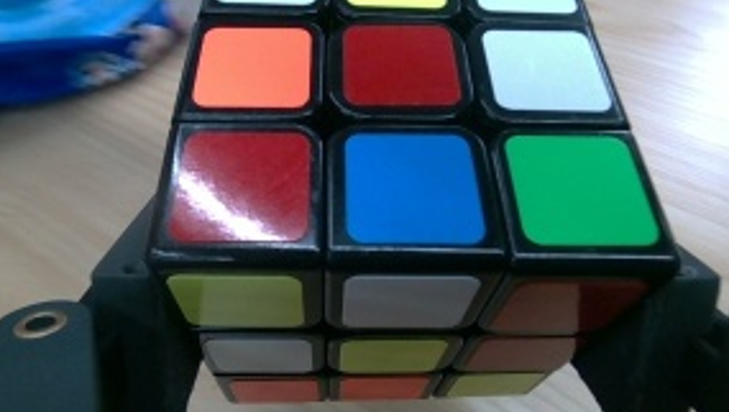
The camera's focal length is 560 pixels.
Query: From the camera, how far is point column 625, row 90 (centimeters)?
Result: Somewhere near 21 cm.
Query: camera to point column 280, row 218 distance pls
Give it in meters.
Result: Depth: 0.06 m.
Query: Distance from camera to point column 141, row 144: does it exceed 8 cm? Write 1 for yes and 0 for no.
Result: 1
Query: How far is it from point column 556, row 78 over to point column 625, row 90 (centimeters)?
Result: It's about 15 cm.
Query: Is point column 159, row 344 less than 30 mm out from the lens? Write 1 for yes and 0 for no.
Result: 0
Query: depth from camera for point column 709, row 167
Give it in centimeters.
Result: The depth is 19 cm.
